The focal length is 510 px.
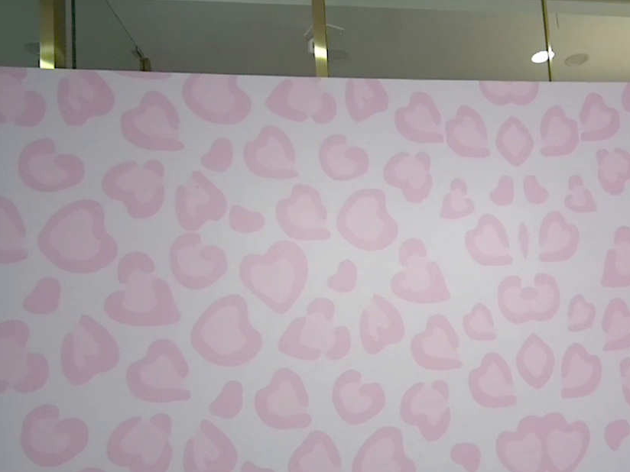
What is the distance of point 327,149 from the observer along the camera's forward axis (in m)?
0.63

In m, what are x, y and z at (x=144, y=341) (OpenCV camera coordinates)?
(-0.168, 0.106, 0.596)

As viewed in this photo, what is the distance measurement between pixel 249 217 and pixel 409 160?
7.70 inches

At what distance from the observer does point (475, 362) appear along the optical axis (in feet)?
1.91

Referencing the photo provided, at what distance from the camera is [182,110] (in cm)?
63.3

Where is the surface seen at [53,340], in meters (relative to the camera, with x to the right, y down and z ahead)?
(-0.251, 0.102, 0.597)

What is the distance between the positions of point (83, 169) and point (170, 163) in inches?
3.31

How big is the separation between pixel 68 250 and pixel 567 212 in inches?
22.34

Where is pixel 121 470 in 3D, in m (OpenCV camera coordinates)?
(-0.185, 0.225, 0.574)

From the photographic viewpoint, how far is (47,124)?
2.068 feet

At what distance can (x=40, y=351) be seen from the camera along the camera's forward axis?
595 mm

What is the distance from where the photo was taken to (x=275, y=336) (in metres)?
0.59

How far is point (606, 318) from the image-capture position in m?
0.58

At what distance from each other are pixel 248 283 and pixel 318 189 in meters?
0.13

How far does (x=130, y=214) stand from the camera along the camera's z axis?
0.62 m

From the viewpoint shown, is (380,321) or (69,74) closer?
(380,321)

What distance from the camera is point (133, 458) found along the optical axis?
0.58 meters

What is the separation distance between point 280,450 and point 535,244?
37.6 cm

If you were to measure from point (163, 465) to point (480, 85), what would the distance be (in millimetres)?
544
